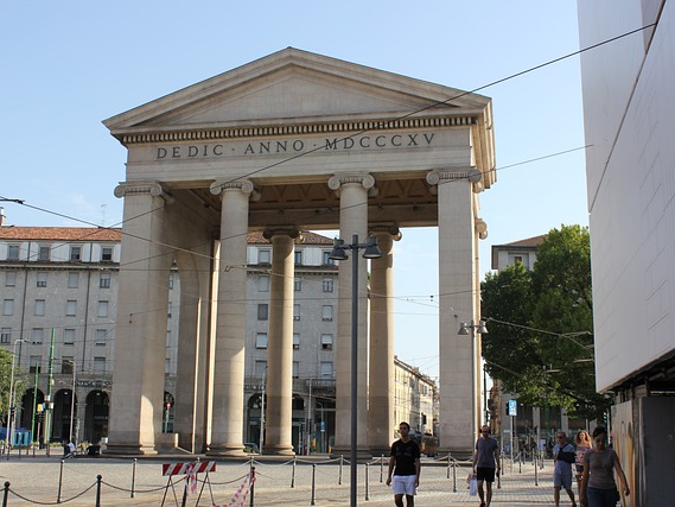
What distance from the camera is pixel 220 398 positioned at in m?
43.0

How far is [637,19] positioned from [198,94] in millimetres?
30839

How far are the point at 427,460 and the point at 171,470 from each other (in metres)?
25.3

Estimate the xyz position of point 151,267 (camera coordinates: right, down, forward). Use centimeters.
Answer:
(-896, 68, 4551)

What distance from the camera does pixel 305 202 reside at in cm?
5289

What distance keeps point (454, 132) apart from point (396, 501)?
1063 inches

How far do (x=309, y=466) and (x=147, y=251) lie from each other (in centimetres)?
1288

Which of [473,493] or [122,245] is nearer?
[473,493]

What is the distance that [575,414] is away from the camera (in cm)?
6105

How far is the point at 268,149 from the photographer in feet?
147

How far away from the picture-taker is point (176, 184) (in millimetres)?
46334

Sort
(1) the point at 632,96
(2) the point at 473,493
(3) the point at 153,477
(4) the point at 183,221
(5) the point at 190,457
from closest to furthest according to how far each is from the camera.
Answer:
(1) the point at 632,96 → (2) the point at 473,493 → (3) the point at 153,477 → (5) the point at 190,457 → (4) the point at 183,221

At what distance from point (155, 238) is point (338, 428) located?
13.0m

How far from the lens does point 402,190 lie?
50.5 meters

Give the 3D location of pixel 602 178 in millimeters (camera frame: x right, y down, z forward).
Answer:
(6950, -1964, 24973)

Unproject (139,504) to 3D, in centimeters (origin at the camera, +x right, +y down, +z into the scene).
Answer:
(-486, 614, 2322)

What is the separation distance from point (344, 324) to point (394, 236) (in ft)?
34.6

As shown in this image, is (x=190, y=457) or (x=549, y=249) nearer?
(x=190, y=457)

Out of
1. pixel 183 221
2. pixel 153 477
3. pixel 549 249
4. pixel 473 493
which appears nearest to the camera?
pixel 473 493

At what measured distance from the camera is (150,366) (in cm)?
4492

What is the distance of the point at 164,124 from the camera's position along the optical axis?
46172 mm

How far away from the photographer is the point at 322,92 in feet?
147

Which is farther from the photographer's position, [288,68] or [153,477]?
[288,68]
